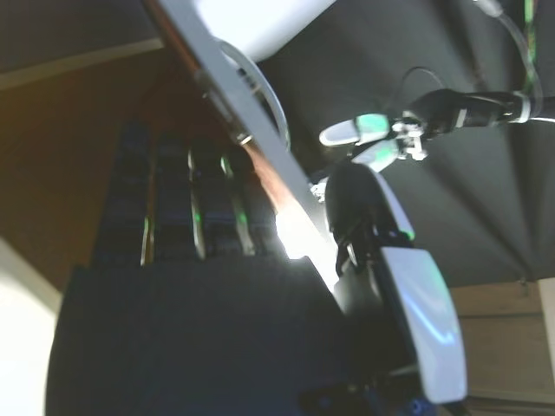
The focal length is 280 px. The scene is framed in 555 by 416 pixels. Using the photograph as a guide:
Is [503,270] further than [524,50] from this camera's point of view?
Yes

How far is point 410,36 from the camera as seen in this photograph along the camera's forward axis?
0.622 meters

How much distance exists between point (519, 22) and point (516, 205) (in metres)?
0.422

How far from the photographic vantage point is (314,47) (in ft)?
2.365

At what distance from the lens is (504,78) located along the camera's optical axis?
0.585m

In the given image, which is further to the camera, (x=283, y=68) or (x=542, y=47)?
(x=283, y=68)

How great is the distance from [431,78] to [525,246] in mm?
529

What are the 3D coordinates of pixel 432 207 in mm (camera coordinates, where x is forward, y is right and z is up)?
(792, 444, 46)

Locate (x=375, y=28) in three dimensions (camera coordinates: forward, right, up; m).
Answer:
(0.643, 0.231, 0.470)

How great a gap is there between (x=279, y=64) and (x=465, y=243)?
0.753m

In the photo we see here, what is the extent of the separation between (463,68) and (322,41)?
1.142 ft

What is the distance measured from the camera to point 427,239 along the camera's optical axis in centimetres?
84.8

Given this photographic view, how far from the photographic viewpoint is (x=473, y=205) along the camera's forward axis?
741 mm

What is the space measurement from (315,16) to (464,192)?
0.602 m

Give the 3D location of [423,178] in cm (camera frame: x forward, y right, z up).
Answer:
(76.1, 40.3, 12.4)

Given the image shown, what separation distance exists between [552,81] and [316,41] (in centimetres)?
54.3

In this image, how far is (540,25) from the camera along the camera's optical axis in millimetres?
514

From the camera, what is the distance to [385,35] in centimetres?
64.2

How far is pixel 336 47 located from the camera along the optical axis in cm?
70.0

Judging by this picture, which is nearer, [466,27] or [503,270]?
[466,27]

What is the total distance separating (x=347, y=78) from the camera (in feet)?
2.393
